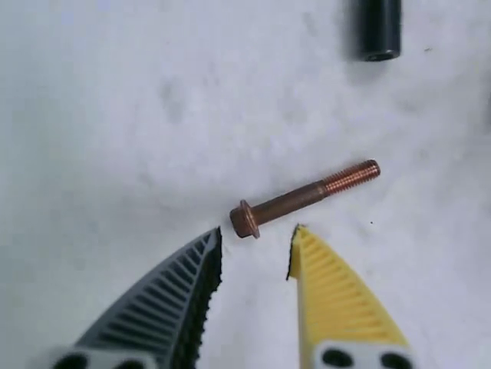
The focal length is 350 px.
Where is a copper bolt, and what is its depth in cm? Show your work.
Pixel: (304, 198)
Endpoints: (232, 224), (368, 180)
Span in pixels = sqrt((368 - 232)**2 + (224 - 180)**2) = 143 px
Actual span ~ 6.9 cm
Distance = focal length * actual span / span in pixels = 350 * 6.9 / 143 = 16.9 cm
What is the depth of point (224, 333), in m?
0.190
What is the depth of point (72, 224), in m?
0.193
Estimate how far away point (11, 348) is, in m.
0.210
